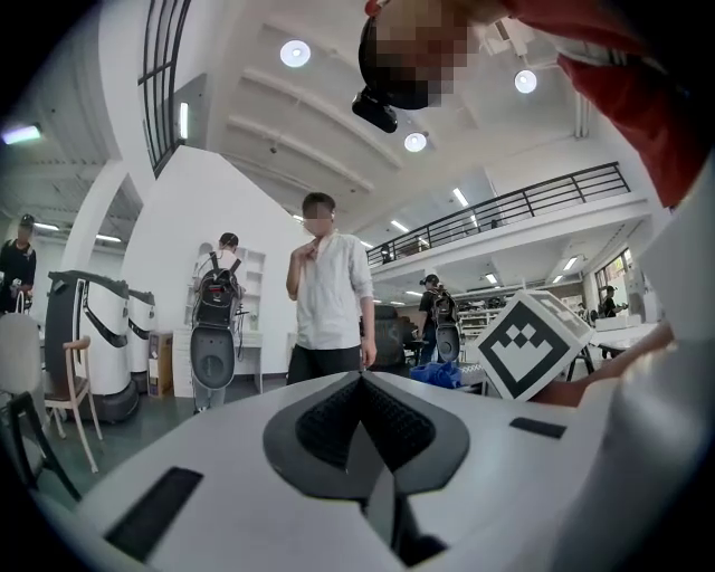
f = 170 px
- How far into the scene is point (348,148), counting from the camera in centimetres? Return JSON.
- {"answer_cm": 442}
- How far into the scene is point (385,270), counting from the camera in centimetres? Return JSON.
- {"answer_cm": 532}
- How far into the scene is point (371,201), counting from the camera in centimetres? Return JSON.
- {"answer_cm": 637}
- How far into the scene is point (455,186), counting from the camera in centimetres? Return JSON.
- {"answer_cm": 442}
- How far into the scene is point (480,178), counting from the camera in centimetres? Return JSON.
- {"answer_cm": 386}
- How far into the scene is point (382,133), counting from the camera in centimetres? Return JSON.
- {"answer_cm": 392}
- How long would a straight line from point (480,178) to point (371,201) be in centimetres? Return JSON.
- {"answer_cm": 401}
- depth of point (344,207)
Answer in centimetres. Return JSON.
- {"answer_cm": 694}
